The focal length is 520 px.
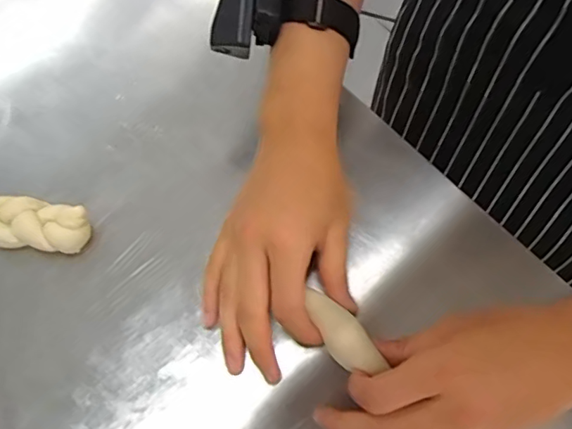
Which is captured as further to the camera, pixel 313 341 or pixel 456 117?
pixel 456 117

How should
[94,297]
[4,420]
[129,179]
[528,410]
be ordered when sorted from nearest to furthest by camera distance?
[528,410], [4,420], [94,297], [129,179]

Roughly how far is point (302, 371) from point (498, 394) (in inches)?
5.84

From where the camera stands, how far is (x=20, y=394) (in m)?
0.346

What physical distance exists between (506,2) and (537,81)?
0.295ft

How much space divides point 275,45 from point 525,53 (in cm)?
26.8

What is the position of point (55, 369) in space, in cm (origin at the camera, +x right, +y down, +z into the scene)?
(-15.4, 10.3, 35.7)

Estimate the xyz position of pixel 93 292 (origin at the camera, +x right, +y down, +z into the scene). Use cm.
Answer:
(-13.7, 5.6, 38.0)

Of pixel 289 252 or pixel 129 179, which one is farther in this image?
pixel 129 179

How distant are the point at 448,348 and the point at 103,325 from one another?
0.233 metres

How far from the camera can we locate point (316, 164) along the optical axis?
0.355 m

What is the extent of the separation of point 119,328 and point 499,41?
0.435 meters

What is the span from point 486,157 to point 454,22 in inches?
7.08

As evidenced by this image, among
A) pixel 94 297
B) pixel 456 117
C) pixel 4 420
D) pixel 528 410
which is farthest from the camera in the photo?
pixel 456 117

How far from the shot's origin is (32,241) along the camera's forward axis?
38.0 centimetres

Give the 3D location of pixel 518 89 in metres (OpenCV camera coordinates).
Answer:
(0.249, -0.134, 0.544)

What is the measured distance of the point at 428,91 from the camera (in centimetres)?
62.3

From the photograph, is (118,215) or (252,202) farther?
(118,215)

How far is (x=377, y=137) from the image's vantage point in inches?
27.82

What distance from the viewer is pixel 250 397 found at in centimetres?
37.9

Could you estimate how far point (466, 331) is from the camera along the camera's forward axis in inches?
11.79

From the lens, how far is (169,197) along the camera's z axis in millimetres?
414

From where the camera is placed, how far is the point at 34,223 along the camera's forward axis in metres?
0.380
